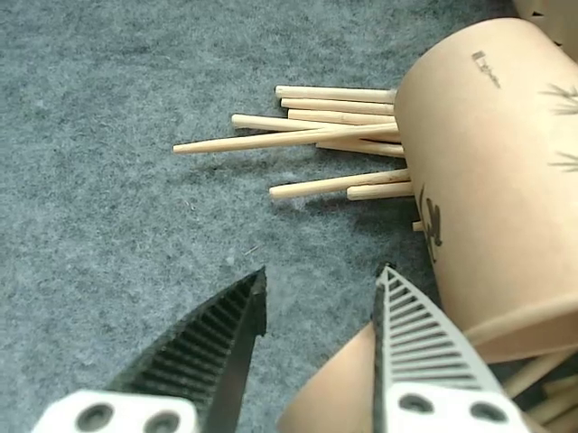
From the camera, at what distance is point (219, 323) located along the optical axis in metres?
0.102

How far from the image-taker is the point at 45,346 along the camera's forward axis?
0.175 metres

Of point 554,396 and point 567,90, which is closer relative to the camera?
point 567,90

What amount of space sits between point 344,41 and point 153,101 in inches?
3.77

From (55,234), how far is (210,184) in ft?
0.246

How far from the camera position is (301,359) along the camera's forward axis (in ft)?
0.522

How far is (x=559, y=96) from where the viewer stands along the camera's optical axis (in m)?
0.113

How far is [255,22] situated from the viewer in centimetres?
20.2

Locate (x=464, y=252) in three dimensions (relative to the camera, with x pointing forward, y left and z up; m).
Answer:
(0.108, -0.046, -0.010)

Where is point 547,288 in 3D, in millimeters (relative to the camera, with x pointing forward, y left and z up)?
(88, -56, -16)

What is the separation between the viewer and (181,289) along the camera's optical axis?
173 mm

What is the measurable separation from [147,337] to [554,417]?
0.154 meters

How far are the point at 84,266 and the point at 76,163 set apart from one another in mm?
50

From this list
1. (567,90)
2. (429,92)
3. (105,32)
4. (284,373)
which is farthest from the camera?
(105,32)

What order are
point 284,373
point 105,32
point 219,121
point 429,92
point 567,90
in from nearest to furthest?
point 567,90 → point 429,92 → point 284,373 → point 219,121 → point 105,32

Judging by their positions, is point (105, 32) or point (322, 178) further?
point (105, 32)

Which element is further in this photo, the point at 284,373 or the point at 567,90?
the point at 284,373

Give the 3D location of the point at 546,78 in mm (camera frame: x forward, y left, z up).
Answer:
(118, -74, 40)

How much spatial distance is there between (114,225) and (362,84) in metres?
0.129

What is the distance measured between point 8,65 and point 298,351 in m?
0.210

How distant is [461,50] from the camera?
0.432 ft

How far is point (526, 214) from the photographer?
9.7 centimetres

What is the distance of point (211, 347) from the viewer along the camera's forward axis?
0.094m
